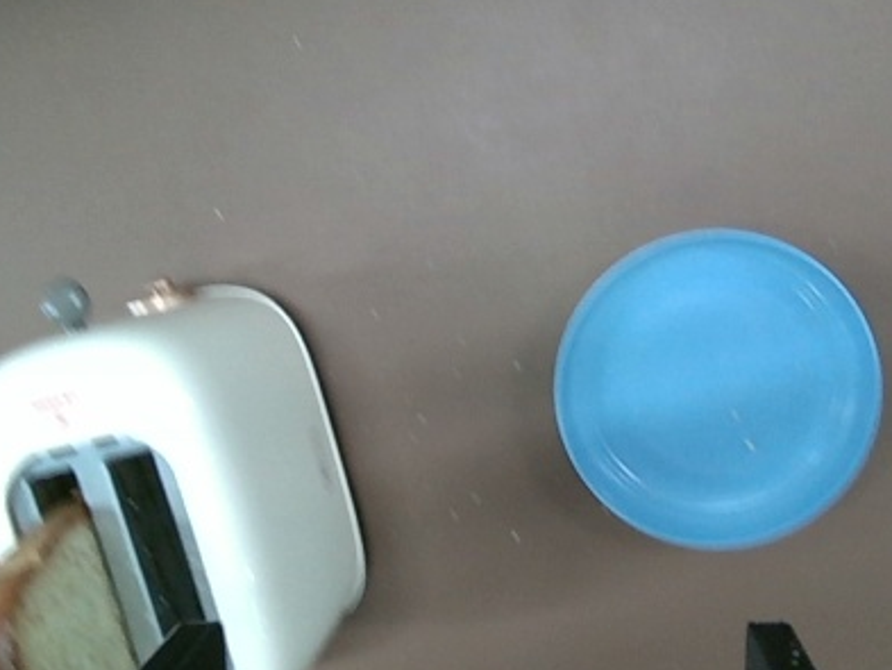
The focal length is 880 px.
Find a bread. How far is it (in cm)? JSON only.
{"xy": [46, 625], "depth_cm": 38.7}
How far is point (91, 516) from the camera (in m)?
0.433
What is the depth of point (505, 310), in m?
0.565
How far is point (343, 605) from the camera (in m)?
0.552
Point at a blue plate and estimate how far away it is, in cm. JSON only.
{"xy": [716, 387], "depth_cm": 55.5}
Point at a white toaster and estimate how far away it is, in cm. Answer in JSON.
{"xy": [178, 416], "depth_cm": 42.0}
